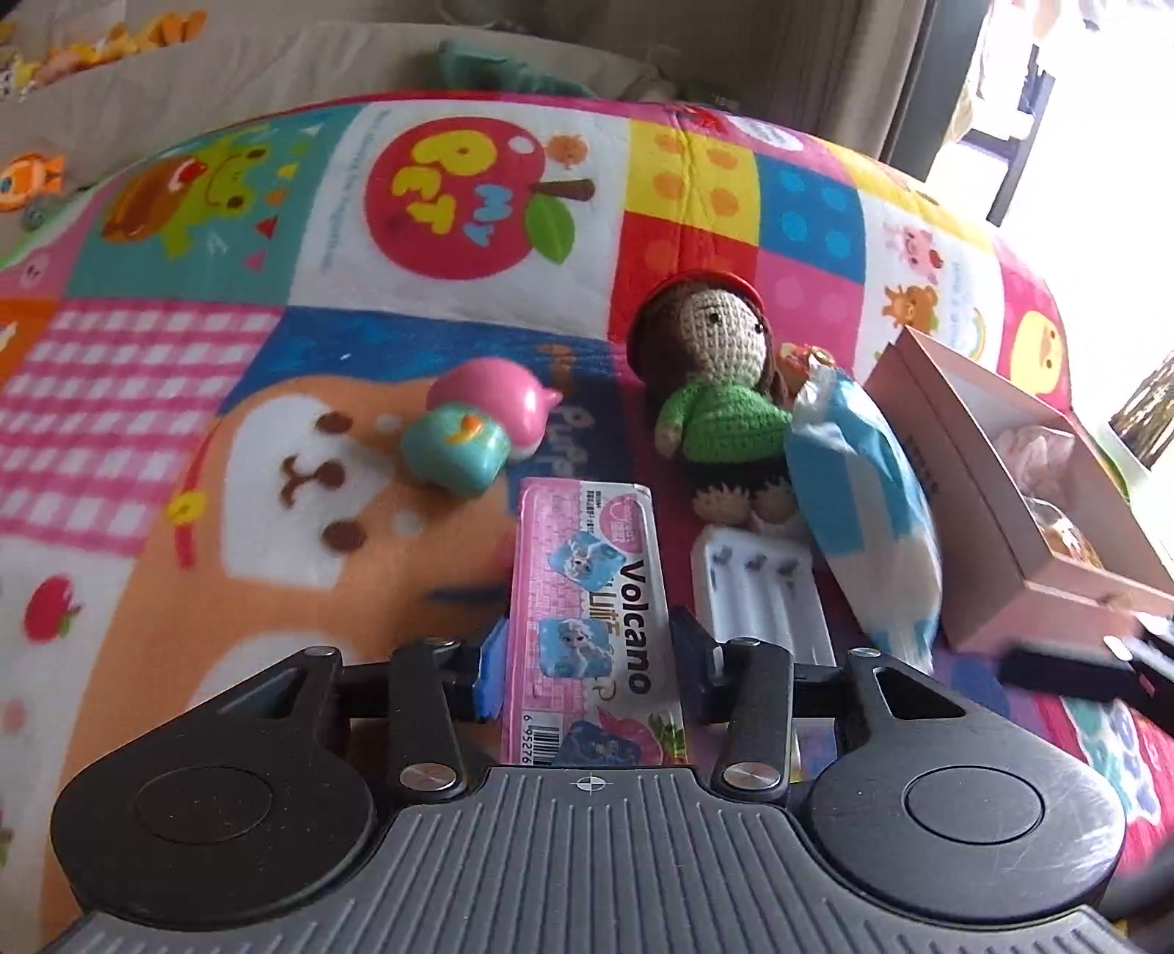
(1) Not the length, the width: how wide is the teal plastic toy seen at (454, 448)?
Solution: 0.036m
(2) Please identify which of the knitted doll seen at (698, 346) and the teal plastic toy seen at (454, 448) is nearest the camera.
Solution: the teal plastic toy
